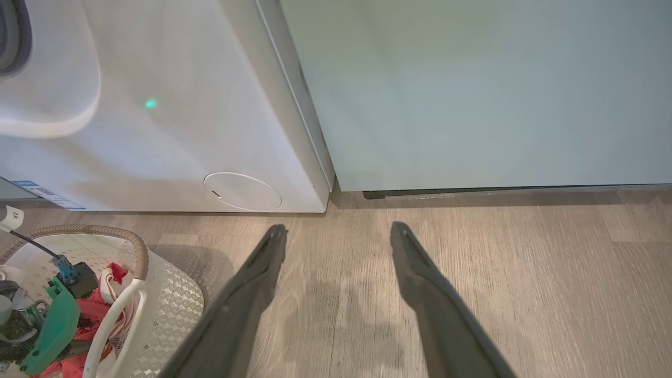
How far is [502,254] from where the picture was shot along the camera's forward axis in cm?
34.8

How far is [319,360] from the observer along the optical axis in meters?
0.317

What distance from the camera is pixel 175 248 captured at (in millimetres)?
461

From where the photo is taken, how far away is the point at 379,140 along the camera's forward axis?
0.256m

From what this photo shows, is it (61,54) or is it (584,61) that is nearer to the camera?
(584,61)

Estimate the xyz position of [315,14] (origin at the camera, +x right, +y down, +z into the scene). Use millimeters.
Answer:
(-13, -111, 161)

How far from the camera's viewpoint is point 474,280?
33.6cm

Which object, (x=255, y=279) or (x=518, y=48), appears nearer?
(x=255, y=279)

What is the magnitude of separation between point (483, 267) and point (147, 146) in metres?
0.452

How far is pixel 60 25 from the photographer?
189 millimetres

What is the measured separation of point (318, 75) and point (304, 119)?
5.5cm

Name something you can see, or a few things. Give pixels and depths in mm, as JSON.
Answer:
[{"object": "washing machine", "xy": [157, 131], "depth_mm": 270}]

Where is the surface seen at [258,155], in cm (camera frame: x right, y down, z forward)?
(-8.7, -3.7, 28.8)

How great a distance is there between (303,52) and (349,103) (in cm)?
5.6

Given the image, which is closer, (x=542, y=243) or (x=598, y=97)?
(x=598, y=97)

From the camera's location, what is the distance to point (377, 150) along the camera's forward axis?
0.883 ft

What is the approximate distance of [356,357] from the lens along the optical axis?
31.1 centimetres

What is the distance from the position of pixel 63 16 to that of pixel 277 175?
22.7 centimetres
